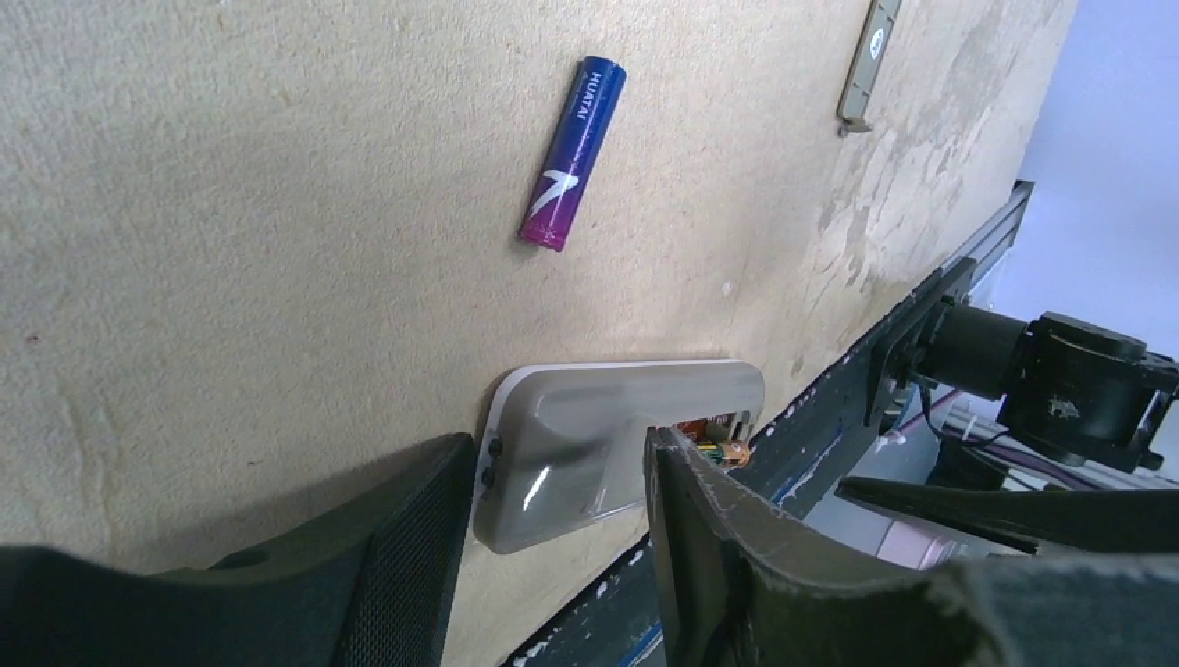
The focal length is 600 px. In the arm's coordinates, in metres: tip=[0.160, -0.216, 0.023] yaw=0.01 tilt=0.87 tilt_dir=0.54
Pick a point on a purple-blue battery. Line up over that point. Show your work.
Purple-blue battery: pixel (595, 93)
Going straight down, the gripper lands at: (555, 430)
Error right in the image ≈ 0.017 m
Error up in the image ≈ 0.078 m
Image right, in the arm's axes = (cos(yaw), sin(yaw)) = (cos(0.01), sin(0.01)) = (1.000, 0.010)
Image up, in the arm's axes = (-sin(yaw), cos(yaw)) = (-0.010, 1.000)
Move = error right · image right + error up · image up = 0.017 · (1.000, 0.010) + 0.078 · (-0.010, 1.000) = (0.016, 0.078) m
New position = tip + move = (0.160, -0.216) + (0.016, 0.078) = (0.176, -0.138) m
Distance to move = √(0.016² + 0.078²) = 0.080 m
Lined up before the move (within 0.02 m)? 0.080 ≥ 0.02, so no
